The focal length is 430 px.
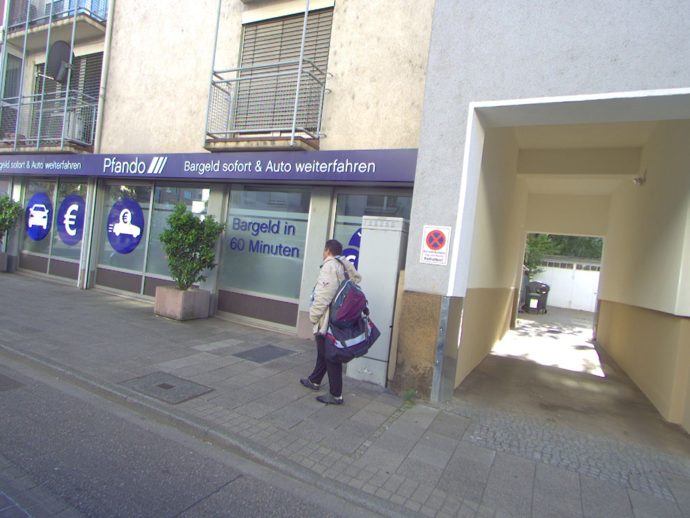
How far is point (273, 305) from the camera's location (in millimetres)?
7298

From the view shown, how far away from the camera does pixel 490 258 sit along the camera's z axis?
6.93 m

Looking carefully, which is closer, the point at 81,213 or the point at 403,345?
the point at 403,345

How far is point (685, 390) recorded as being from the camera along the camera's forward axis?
507 centimetres

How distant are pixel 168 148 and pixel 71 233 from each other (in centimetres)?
367

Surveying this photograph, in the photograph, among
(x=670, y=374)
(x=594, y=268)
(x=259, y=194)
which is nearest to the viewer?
(x=670, y=374)

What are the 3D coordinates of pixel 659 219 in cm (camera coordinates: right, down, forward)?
(468, -56, 663)

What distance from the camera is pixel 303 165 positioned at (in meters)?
6.57

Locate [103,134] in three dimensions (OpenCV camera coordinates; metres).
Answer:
(-5.47, -2.71, 9.43)

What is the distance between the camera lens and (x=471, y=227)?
15.7ft

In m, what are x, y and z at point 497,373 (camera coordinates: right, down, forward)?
(2.32, 1.68, 6.58)

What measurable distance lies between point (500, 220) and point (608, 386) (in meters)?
3.00

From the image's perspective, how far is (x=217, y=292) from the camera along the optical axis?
7865 millimetres

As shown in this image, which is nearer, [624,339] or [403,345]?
[403,345]

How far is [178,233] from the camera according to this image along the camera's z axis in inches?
282

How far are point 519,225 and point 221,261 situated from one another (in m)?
8.13

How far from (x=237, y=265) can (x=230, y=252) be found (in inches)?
11.8

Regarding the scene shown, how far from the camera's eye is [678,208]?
18.5ft

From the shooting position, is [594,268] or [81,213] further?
[594,268]

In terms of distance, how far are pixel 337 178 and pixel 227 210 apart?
2636 mm

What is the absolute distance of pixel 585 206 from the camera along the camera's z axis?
13236mm

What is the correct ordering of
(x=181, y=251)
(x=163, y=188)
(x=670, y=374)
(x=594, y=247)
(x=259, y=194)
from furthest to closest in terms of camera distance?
(x=594, y=247), (x=163, y=188), (x=259, y=194), (x=181, y=251), (x=670, y=374)

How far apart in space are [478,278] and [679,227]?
2.42 metres
